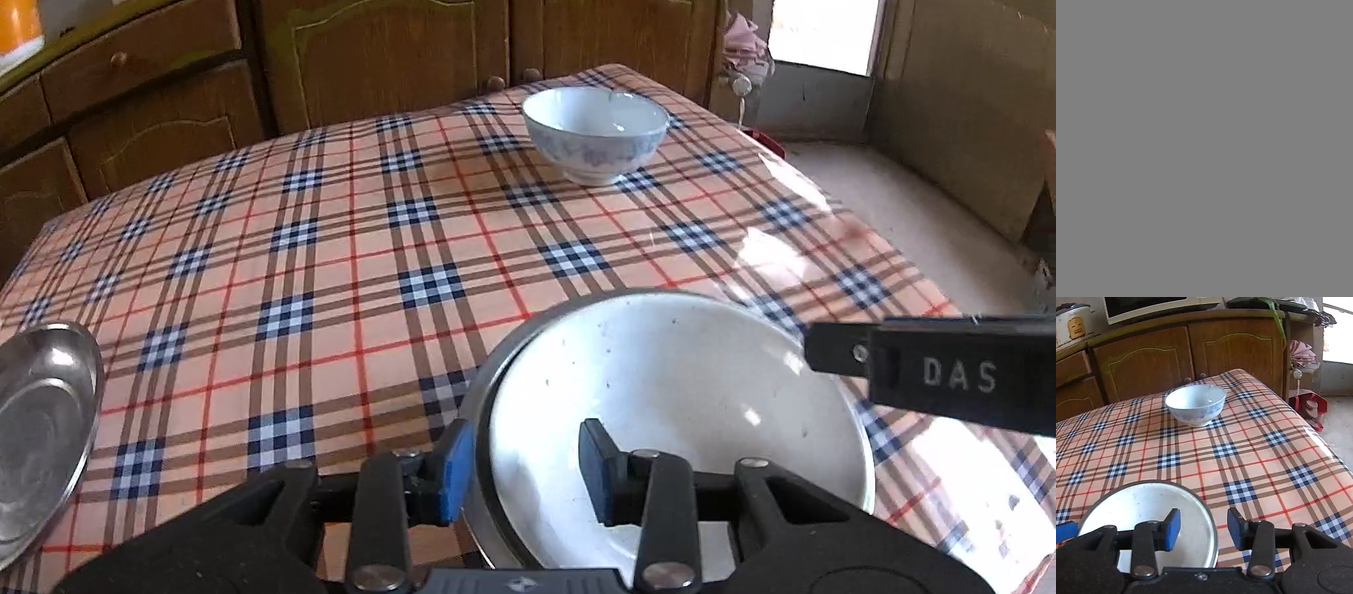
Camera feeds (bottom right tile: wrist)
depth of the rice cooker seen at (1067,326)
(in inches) 25.3 inches
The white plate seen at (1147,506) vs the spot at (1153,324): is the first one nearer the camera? Yes
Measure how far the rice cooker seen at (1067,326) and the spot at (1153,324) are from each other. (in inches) 18.3 inches
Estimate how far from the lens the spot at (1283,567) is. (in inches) 6.8 inches
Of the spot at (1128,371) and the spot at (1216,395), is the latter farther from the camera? No
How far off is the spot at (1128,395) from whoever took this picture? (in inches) 29.3 inches
